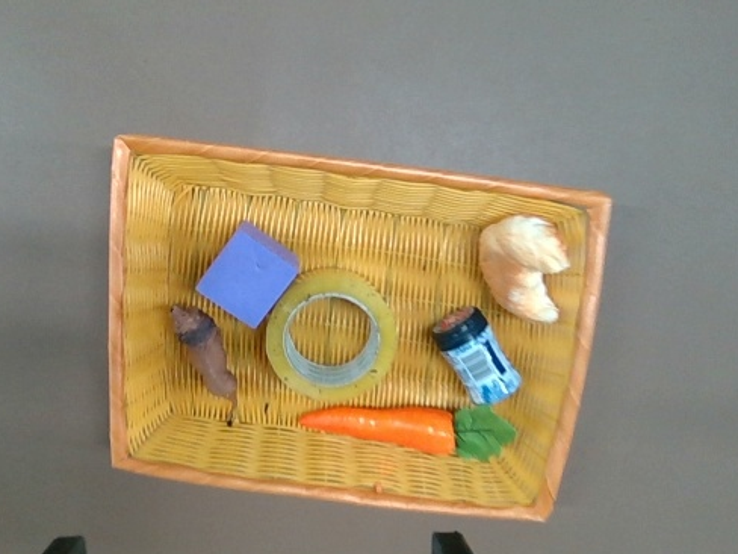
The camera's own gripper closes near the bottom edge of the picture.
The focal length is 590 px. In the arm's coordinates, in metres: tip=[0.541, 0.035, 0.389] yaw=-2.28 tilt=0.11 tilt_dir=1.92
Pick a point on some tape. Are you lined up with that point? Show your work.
Tape: at (304, 376)
Spot straight below the gripper: (306, 304)
Offset right in the picture ≈ 0.000 m
Offset up in the picture ≈ -0.055 m
Picture right, in the arm's axes = (cos(yaw), sin(yaw)) = (cos(-2.28), sin(-2.28)) = (-0.651, -0.759)
Picture up, in the arm's axes = (-sin(yaw), cos(yaw)) = (0.759, -0.651)
Move = offset right × picture right + offset up × picture up = 0.000 × (-0.651, -0.759) + (-0.055) × (0.759, -0.651) = (-0.042, 0.036) m
Target = tip + move = (0.541, 0.035) + (-0.042, 0.036) = (0.499, 0.071) m
Length of the move = √((-0.042)² + 0.036²) = 0.055 m
Lined up (within 0.02 m)? 0.055 ≥ 0.02, so no
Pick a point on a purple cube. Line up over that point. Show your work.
Purple cube: at (254, 267)
Spot straight below the gripper: (306, 304)
Offset right in the picture ≈ -0.039 m
Offset up in the picture ≈ 0.042 m
Picture right, in the arm's axes = (cos(yaw), sin(yaw)) = (cos(-2.28), sin(-2.28)) = (-0.651, -0.759)
Picture up, in the arm's axes = (-sin(yaw), cos(yaw)) = (0.759, -0.651)
Move = offset right × picture right + offset up × picture up = -0.039 × (-0.651, -0.759) + 0.042 × (0.759, -0.651) = (0.057, 0.002) m
Target = tip + move = (0.541, 0.035) + (0.057, 0.002) = (0.598, 0.037) m
Length of the move = √(0.057² + 0.002²) = 0.057 m
Lined up before moving (within 0.02 m)? 0.057 ≥ 0.02, so no
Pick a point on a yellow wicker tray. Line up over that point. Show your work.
Yellow wicker tray: at (395, 224)
Spot straight below the gripper: (306, 304)
Offset right in the picture ≈ 0.081 m
Offset up in the picture ≈ 0.072 m
Picture right, in the arm's axes = (cos(yaw), sin(yaw)) = (cos(-2.28), sin(-2.28)) = (-0.651, -0.759)
Picture up, in the arm's axes = (-sin(yaw), cos(yaw)) = (0.759, -0.651)
Move = offset right × picture right + offset up × picture up = 0.081 × (-0.651, -0.759) + 0.072 × (0.759, -0.651) = (0.002, -0.108) m
Target = tip + move = (0.541, 0.035) + (0.002, -0.108) = (0.543, -0.073) m
Length of the move = √(0.002² + (-0.108)²) = 0.108 m
Lined up before moving (within 0.02 m)? 0.108 ≥ 0.02, so no
